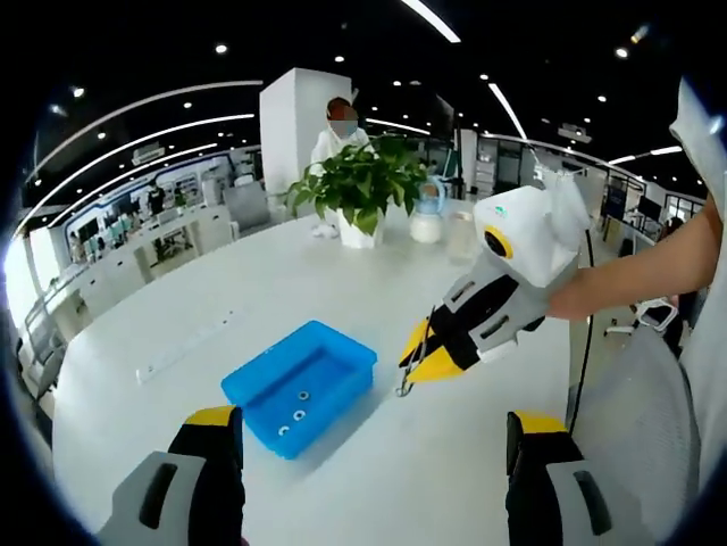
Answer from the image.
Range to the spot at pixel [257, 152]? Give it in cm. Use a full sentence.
In this image, the depth of the spot at pixel [257, 152] is roughly 403.3 centimetres.
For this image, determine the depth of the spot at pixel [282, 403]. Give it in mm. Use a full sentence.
The camera sees the spot at pixel [282, 403] at a depth of 276 millimetres.
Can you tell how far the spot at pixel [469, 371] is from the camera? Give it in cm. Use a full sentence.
The z-distance from the camera to the spot at pixel [469, 371] is 32.0 centimetres.
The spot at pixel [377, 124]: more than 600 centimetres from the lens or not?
no
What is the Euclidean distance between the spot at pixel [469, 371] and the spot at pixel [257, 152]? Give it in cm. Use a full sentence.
The real-world distance between the spot at pixel [469, 371] and the spot at pixel [257, 152] is approximately 558.3 centimetres.
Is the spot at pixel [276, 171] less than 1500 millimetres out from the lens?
no
